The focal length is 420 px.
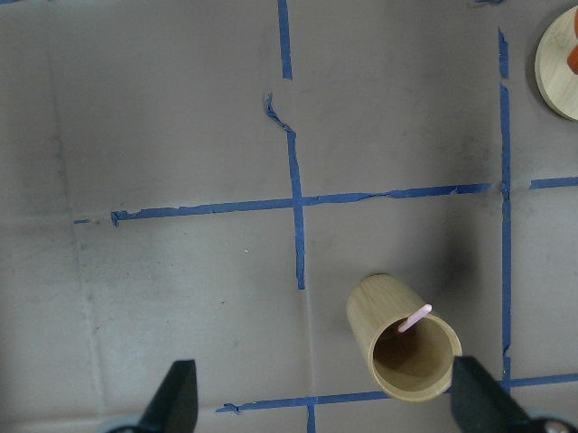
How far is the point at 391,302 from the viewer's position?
0.39 meters

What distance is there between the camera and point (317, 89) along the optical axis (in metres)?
0.45

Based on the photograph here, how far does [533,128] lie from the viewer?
0.46 m

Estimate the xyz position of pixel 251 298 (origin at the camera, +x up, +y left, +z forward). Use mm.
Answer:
(-97, 49, 480)

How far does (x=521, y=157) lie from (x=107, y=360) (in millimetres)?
528

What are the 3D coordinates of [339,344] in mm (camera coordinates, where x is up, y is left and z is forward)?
(-153, -52, 489)

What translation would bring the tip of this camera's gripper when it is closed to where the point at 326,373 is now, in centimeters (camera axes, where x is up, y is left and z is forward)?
(-13.0, -2.7, 33.4)

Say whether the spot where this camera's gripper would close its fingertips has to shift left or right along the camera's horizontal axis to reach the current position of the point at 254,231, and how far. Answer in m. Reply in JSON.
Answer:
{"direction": "left", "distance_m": 0.056}

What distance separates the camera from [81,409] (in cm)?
49.2

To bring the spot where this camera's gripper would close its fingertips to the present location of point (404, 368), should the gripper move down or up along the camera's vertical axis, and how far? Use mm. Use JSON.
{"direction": "down", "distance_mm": 92}

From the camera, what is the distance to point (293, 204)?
0.47 m

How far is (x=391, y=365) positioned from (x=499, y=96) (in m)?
0.31

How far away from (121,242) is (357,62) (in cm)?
32.7

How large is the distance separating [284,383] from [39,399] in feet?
0.95

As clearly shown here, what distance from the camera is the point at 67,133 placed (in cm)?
45.2

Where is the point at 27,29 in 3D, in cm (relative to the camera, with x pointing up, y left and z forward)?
(19.5, 28.2, 43.7)

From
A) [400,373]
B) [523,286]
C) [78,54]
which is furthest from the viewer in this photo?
[523,286]

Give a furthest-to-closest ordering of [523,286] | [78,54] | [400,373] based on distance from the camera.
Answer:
[523,286] → [78,54] → [400,373]

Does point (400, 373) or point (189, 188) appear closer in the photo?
point (400, 373)

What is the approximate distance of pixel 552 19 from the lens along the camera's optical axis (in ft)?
1.48

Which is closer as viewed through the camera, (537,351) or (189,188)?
(189,188)

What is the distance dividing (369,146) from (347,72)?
0.08m

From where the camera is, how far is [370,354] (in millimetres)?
357

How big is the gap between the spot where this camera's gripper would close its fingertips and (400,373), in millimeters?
272

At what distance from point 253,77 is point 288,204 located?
0.14 meters

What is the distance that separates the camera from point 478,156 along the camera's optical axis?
1.528ft

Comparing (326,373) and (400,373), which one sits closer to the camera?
(400,373)
